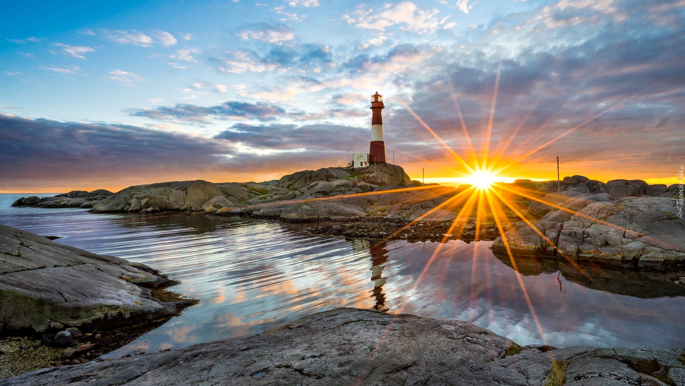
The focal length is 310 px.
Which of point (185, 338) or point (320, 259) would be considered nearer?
point (185, 338)

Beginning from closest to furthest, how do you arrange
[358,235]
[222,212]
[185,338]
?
[185,338] < [358,235] < [222,212]

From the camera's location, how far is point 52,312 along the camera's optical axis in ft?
26.0

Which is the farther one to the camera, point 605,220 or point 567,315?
point 605,220

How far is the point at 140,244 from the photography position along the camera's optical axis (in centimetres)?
2542

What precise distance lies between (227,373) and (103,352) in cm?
465

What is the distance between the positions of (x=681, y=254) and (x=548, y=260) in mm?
5447

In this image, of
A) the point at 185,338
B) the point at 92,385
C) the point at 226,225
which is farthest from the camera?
the point at 226,225

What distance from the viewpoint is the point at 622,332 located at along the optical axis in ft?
29.9

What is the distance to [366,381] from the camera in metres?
4.87

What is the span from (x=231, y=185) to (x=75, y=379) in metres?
76.5

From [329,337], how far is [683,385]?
5419 mm

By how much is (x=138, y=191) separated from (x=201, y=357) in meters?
83.9

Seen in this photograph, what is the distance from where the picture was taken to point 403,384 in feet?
15.7

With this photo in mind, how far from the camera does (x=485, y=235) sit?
1048 inches

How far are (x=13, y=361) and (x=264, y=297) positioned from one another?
686cm

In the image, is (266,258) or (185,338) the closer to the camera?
(185,338)

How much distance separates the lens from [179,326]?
930 centimetres

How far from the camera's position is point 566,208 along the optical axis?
22.4m

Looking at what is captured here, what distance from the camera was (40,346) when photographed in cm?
707

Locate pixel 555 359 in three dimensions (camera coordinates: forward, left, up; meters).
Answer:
(5.36, -3.69, -2.88)

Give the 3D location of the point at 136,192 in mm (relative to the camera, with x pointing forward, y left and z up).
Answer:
(74625, 49726, 121)

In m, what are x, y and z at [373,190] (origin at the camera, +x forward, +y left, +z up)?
(61.16, -6.19, 0.50)
